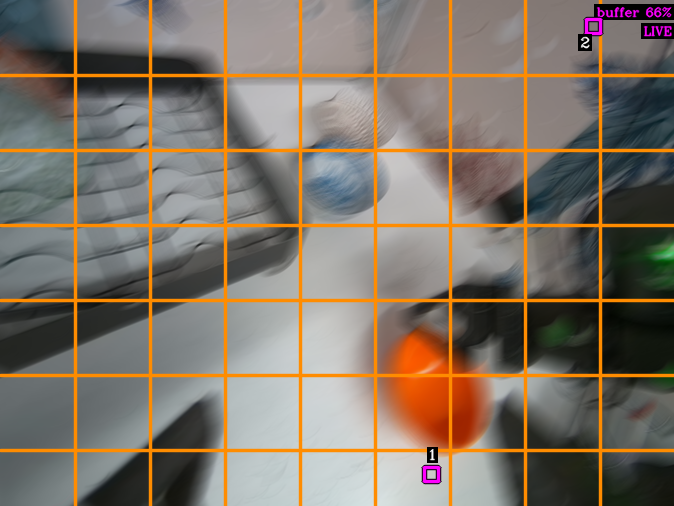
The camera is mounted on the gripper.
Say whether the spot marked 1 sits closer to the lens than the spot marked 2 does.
yes
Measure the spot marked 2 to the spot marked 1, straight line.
roughly 23.7 inches
